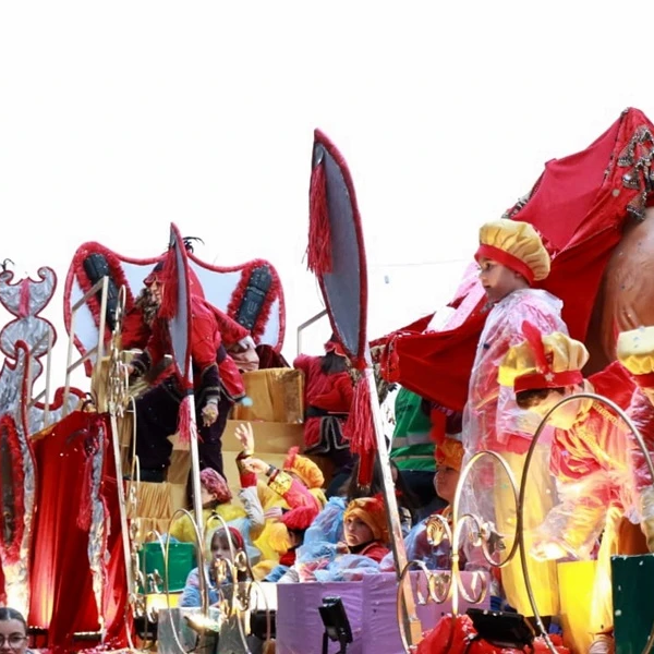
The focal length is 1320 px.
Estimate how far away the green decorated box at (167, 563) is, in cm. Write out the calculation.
Endpoints: (138, 566), (196, 566)
True span ~ 32.3 cm
Apparent span = 196 - 138 = 58 px
Depth = focal length * true span / apparent span = 1320 * 32.3 / 58 = 735.1 cm
